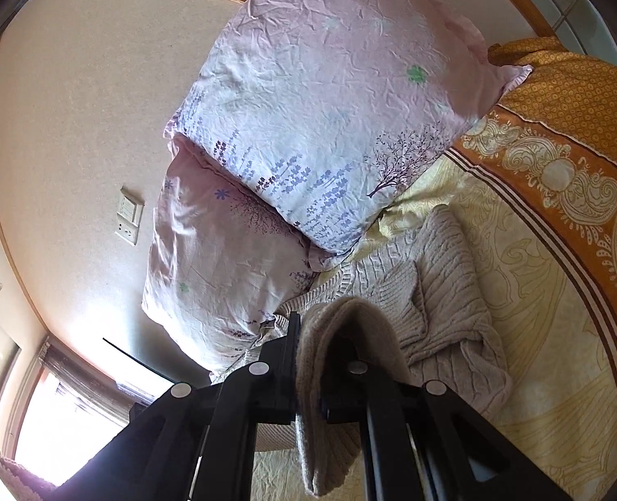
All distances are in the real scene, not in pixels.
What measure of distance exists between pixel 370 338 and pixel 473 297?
10.1 cm

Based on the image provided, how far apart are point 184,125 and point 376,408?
433mm

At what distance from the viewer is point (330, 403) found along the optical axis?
0.217 feet

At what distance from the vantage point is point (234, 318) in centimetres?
44.9

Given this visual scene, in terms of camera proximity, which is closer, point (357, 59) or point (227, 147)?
point (357, 59)

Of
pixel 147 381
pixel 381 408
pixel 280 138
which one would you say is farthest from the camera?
pixel 147 381

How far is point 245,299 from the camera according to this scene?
0.43 meters

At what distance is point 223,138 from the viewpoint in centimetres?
31.9

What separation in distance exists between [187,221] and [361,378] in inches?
15.68

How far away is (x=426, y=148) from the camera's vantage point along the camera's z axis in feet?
0.83

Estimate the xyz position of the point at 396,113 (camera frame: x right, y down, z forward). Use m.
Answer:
(0.093, -0.146, 0.230)

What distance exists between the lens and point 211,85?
26.4 centimetres

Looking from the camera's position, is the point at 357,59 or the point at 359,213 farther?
the point at 359,213

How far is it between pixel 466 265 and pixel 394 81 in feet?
0.63

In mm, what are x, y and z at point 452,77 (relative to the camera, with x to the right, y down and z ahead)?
(158, -191, 197)

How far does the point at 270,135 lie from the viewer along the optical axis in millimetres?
286

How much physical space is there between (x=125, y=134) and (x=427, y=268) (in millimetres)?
578

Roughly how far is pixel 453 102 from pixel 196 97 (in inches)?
13.10

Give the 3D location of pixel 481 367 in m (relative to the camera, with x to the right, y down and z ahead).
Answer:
(0.106, 0.071, 0.116)

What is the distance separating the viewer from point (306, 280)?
432 millimetres

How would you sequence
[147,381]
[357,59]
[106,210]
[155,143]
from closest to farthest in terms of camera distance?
1. [357,59]
2. [155,143]
3. [106,210]
4. [147,381]

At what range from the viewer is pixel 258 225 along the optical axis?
39.8cm
